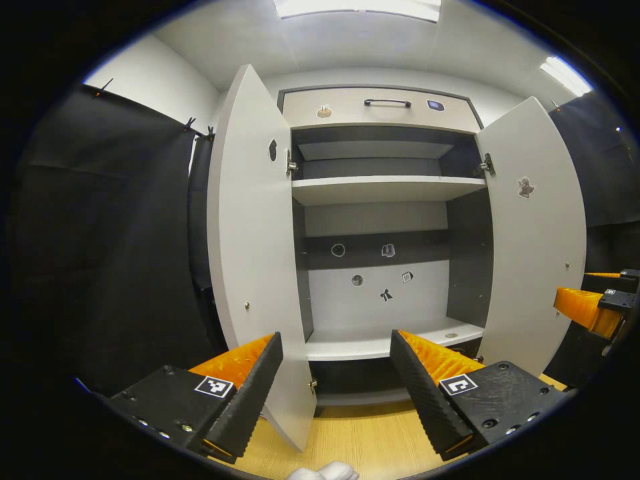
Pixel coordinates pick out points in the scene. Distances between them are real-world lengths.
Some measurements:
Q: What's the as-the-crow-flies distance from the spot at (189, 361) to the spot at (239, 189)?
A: Just about 91.7 centimeters.
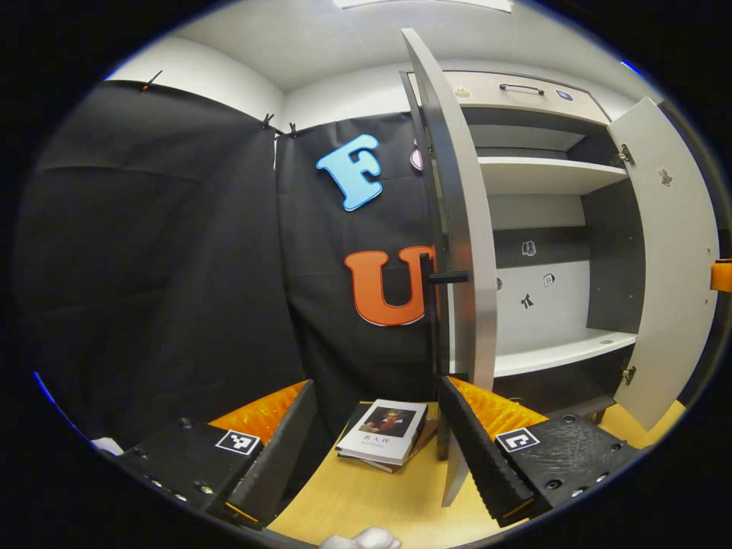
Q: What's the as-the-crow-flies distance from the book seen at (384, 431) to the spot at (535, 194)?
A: Just about 84.3 centimeters.
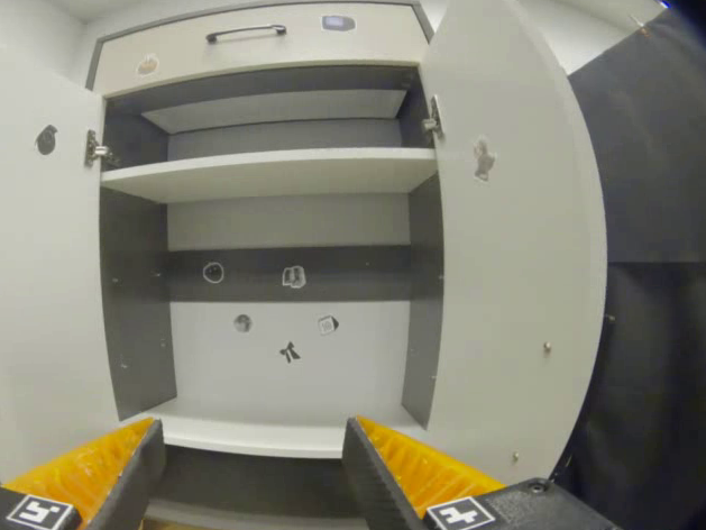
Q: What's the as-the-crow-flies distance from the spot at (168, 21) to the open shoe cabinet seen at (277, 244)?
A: Just about 54.5 centimeters.
